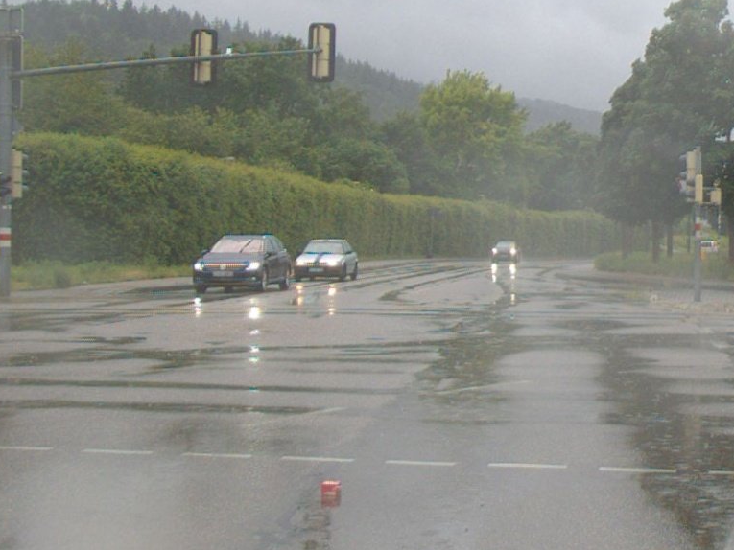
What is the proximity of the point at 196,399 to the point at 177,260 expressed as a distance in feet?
138

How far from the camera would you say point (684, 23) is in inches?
2035

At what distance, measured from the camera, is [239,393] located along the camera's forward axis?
14.7 meters

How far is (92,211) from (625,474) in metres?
42.5

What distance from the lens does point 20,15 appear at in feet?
131

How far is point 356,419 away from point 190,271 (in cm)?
3879

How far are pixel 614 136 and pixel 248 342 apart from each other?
144 ft

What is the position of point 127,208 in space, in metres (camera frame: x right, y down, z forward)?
(-7.68, -2.07, 52.00)

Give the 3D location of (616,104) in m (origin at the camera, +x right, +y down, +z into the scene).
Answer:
(10.25, -6.71, 63.29)

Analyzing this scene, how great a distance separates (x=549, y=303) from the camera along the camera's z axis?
3304cm

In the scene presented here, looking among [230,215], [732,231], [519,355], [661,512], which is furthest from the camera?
[230,215]

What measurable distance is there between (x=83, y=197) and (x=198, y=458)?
133 ft

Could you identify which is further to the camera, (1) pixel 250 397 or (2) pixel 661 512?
(1) pixel 250 397

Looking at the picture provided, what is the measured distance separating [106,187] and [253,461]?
136ft

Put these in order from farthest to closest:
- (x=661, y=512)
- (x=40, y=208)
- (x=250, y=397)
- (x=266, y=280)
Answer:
1. (x=40, y=208)
2. (x=266, y=280)
3. (x=250, y=397)
4. (x=661, y=512)

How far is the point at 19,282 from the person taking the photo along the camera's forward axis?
138 ft

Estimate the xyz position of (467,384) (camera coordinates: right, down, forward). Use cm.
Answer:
(100, 104, 1540)

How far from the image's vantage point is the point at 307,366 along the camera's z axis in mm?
17381

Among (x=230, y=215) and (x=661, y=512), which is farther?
(x=230, y=215)

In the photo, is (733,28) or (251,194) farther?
(251,194)

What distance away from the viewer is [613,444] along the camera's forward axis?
10980mm

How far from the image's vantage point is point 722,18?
53.5m

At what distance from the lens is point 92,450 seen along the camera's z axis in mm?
10782
